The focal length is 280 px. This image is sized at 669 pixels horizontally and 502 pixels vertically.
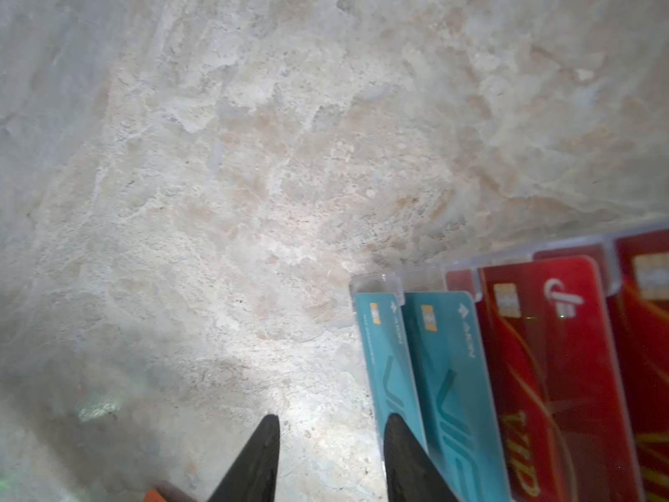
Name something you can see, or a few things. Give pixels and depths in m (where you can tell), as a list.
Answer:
- teal cards (448, 382): 0.115 m
- clear rack (417, 278)
- red cards (548, 369): 0.087 m

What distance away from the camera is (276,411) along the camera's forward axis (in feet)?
0.61

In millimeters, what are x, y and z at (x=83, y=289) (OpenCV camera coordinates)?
(-208, 30, 226)

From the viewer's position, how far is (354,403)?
0.18m

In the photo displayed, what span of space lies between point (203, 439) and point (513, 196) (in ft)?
0.84

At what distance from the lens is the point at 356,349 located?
17.7cm

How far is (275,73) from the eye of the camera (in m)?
0.20

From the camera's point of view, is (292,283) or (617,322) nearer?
(617,322)

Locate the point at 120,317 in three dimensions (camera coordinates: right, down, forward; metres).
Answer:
(-0.171, 0.050, 0.217)

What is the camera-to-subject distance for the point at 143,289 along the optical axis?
0.21 m

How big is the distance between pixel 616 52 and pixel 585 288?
0.15 meters

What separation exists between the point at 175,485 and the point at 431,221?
0.851ft

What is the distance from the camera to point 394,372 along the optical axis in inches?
5.40

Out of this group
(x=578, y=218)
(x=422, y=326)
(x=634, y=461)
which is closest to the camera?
(x=634, y=461)

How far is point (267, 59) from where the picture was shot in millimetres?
197

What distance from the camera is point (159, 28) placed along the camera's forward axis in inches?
8.51

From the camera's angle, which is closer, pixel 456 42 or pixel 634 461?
pixel 634 461

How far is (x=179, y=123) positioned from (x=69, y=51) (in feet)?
0.40
